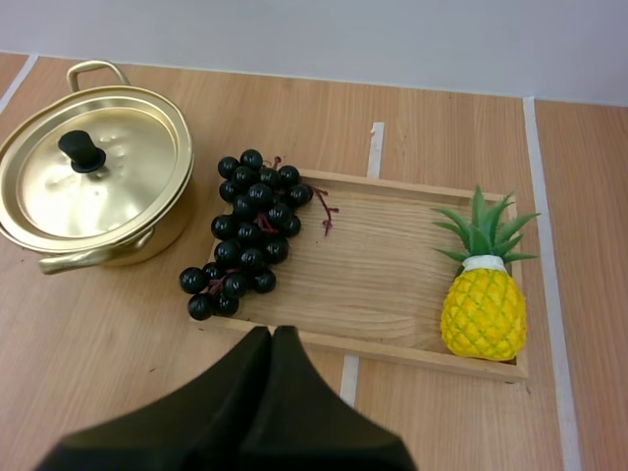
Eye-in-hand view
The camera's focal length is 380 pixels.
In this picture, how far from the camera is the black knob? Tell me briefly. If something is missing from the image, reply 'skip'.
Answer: 29.4cm or so.
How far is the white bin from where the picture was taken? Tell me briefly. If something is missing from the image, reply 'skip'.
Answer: skip
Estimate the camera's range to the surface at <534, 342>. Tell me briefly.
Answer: The camera is 31.0cm from the surface at <534, 342>.
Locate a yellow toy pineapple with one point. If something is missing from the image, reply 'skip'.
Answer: <483, 294>
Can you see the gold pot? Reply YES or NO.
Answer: YES
